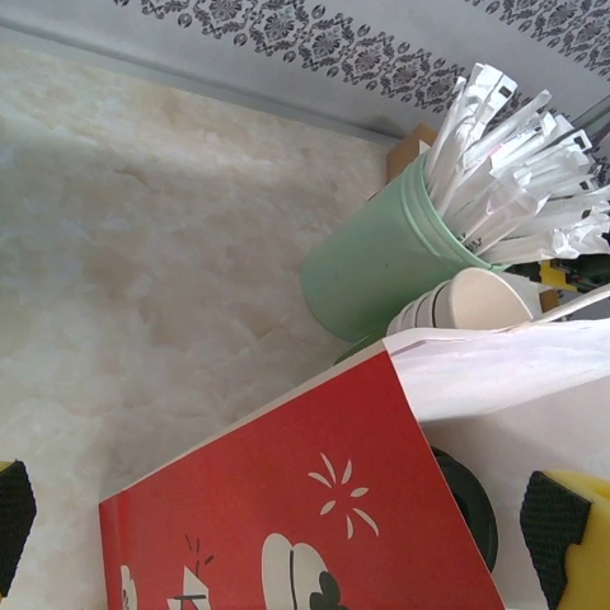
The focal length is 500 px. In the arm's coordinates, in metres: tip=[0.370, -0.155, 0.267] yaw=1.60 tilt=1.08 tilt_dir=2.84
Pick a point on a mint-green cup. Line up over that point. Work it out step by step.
Mint-green cup: at (393, 250)
Spot straight below the gripper: (46, 560)
Offset right in the image ≈ 0.180 m
Offset up in the image ≈ 0.211 m
Image right, in the arm's axes = (cos(yaw), sin(yaw)) = (cos(1.60), sin(1.60)) = (-0.029, 1.000)
Image up, in the arm's axes = (-sin(yaw), cos(yaw)) = (-1.000, -0.029)
Move = offset right · image right + offset up · image up = 0.180 · (-0.029, 1.000) + 0.211 · (-1.000, -0.029) = (-0.216, 0.174) m
Target = tip + move = (0.370, -0.155) + (-0.216, 0.174) = (0.154, 0.019) m
Length of the move = √((-0.216)² + 0.174²) = 0.277 m
Already lined up (within 0.02 m)? 0.277 ≥ 0.02, so no
